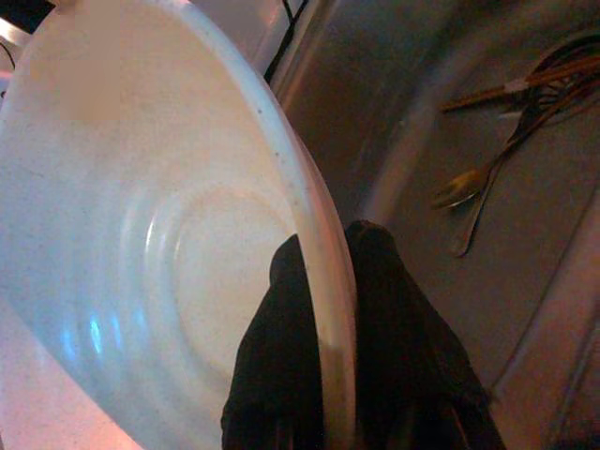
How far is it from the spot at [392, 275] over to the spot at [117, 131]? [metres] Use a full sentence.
Going straight from the spot at [392, 275] to the spot at [117, 131] covers 0.118m.
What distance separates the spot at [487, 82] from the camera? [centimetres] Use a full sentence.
Measured from the camera, the spot at [487, 82] is 43.7cm away.
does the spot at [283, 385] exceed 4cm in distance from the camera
yes
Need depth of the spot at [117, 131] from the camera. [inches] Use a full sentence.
The spot at [117, 131] has a depth from the camera of 5.5in.
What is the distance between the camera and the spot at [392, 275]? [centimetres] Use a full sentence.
The distance from the camera to the spot at [392, 275] is 7.0cm.
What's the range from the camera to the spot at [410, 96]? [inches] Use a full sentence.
Measured from the camera, the spot at [410, 96] is 19.4in away.
